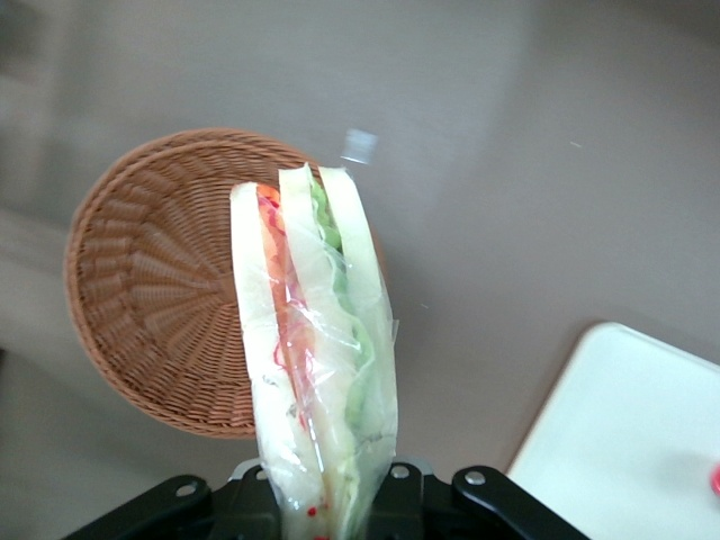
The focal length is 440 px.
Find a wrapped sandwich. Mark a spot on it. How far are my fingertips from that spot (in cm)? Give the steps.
Where the fingertips would meet: pixel (331, 416), depth ≈ 16.3 cm
Wrapped sandwich: pixel (315, 360), depth ≈ 12.6 cm
Ahead = object depth - fingertip depth = 12.6 - 16.3 = -3.7 cm
Right of the fingertips ≈ -0.2 cm
Down from the fingertips ≈ -2.8 cm
Distance = √(ahead² + right² + down²) = √((-3.7)² + (-0.2)² + (-2.8)²) = 4.6 cm
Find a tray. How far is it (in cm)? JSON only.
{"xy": [630, 439], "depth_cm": 50.0}
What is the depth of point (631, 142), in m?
0.434
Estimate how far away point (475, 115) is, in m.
0.426
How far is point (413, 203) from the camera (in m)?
0.442
